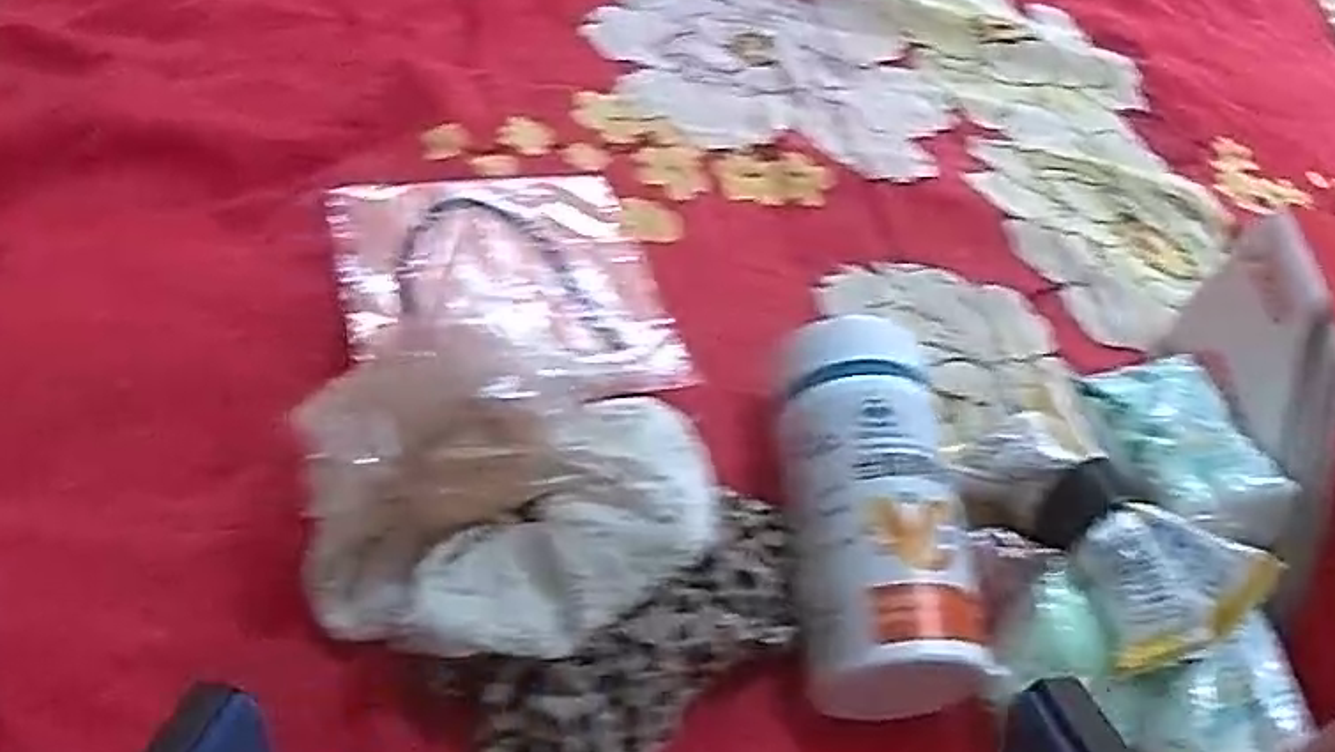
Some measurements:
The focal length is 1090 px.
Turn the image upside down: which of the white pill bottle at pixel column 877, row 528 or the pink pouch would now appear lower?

The pink pouch.

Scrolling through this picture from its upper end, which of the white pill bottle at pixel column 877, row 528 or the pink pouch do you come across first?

The pink pouch.

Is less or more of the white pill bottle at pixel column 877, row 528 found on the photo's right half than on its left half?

More.

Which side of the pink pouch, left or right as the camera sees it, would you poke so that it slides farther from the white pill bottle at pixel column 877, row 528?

Right.

